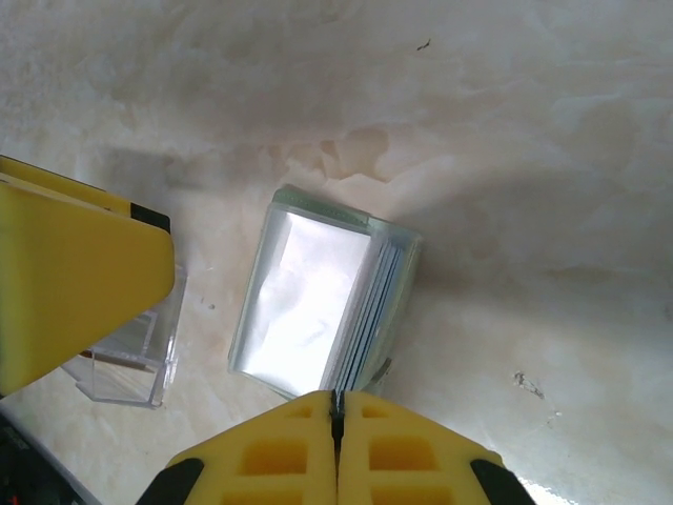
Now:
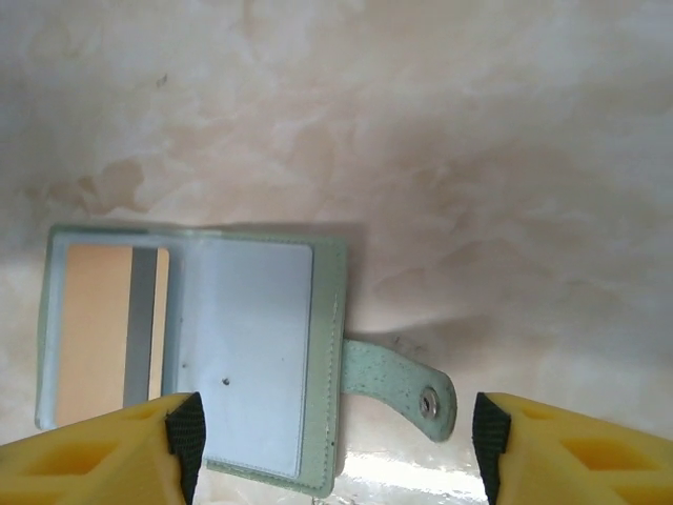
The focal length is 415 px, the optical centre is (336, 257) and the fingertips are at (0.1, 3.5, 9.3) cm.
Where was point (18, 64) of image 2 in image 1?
[279, 27]
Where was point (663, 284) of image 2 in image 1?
out of view
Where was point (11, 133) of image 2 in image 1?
[263, 92]
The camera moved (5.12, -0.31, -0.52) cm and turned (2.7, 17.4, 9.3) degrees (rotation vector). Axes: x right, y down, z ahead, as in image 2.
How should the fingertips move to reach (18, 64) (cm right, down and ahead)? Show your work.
Match in image 1: (279, 27)
Lens distortion: small
Corrected for the turn = (279, 27) rotated by (-2.7, -17.4, -9.3) degrees = (105, 53)
Parallax in x = 105 - 18 = 87 px
Pixels from centre = 105 - 336 = -231 px
Depth = (focal length · move right - pixels from centre · move ahead) / parallax = (415 · 5.12 - (-231) · (-0.52)) / 87 = (2124.8 - 120.12) / 87 = 2004.68 / 87 = 23.0 cm
Right of the camera ≈ -17.9 cm
Down from the camera ≈ -10.8 cm
From the fingertips = (right, down, depth) - fingertips = (-17.9, -10.8, 23.0) - (0.1, 3.5, 9.3) = (-18.0, -14.3, 13.7) cm
If I closed now, would that point be between the fingertips? no
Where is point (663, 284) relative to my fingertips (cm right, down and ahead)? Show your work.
Match in image 1: out of view, so can't triangulate
Estimated depth ≈ 14.4 cm
Right of the camera ≈ 11.5 cm
Down from the camera ≈ 1.0 cm
From the fingertips = (right, down, depth) - fingertips = (11.5, 1.0, 14.4) - (0.1, 3.5, 9.3) = (11.4, -2.5, 5.1) cm
If I closed now, would that point be between the fingertips? no
